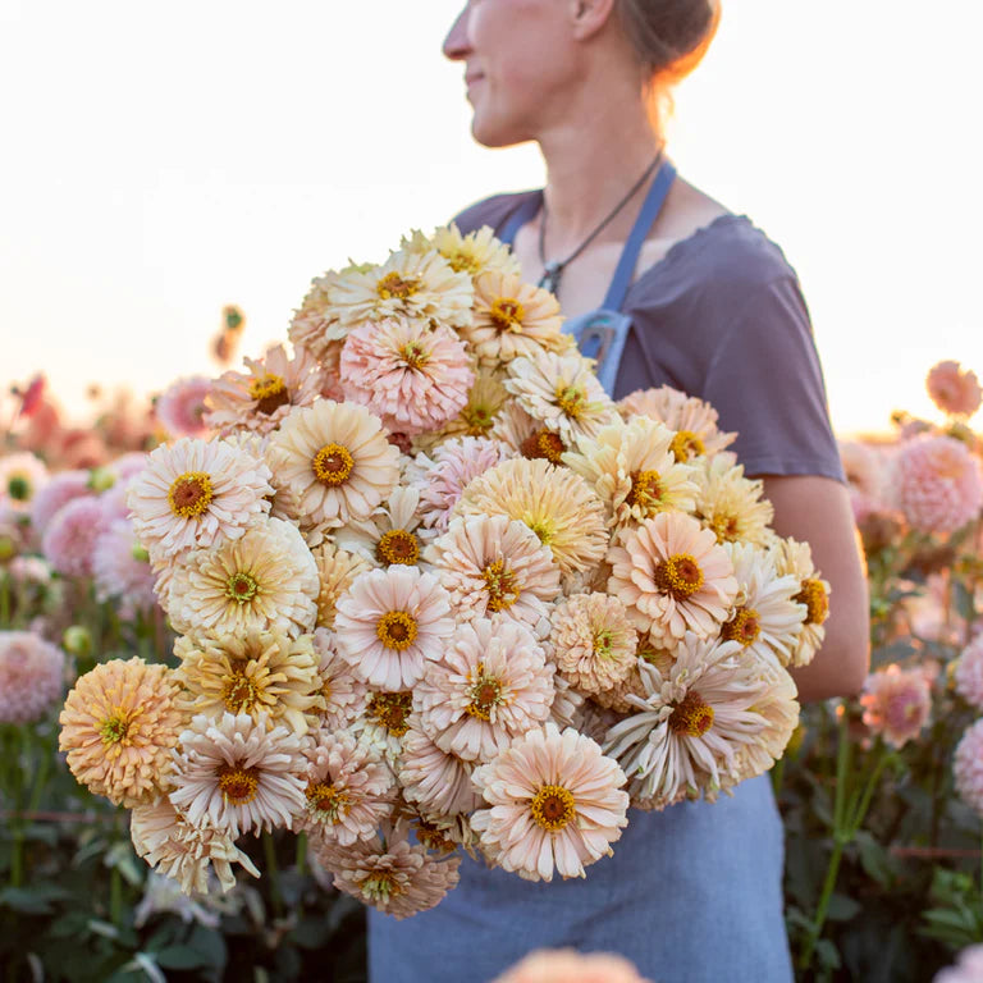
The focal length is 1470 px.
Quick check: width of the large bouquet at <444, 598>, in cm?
About 45.5 centimeters.
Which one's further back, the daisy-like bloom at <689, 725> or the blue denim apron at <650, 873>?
The blue denim apron.
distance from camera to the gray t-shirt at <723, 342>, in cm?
About 125.1 centimeters.
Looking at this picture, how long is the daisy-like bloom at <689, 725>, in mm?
About 119 millimeters.
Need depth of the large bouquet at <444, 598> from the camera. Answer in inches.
About 35.1 inches.
